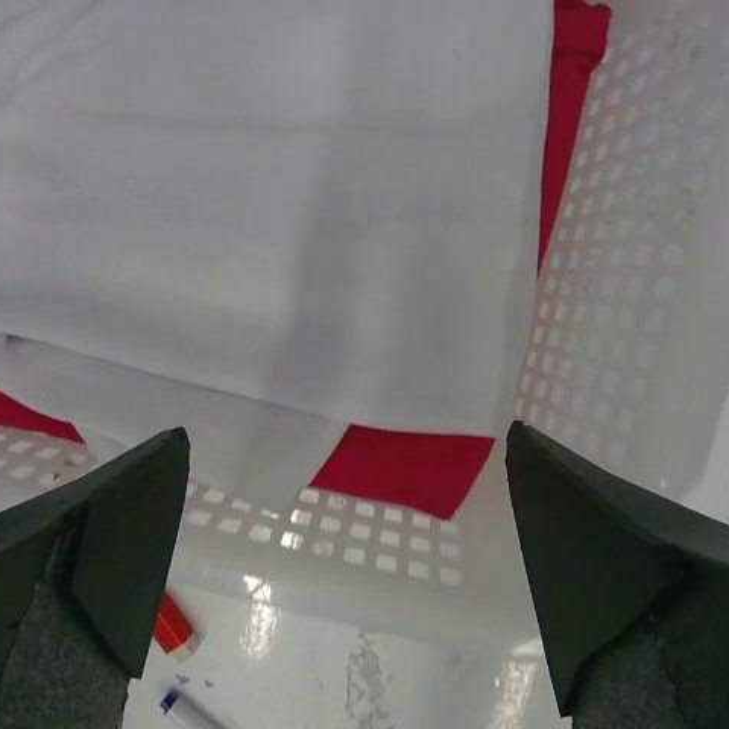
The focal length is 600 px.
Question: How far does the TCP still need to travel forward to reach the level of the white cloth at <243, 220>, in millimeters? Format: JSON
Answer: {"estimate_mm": 96}

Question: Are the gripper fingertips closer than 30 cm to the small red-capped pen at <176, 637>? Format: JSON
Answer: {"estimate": true}

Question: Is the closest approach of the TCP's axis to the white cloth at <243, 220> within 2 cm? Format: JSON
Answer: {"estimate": false}

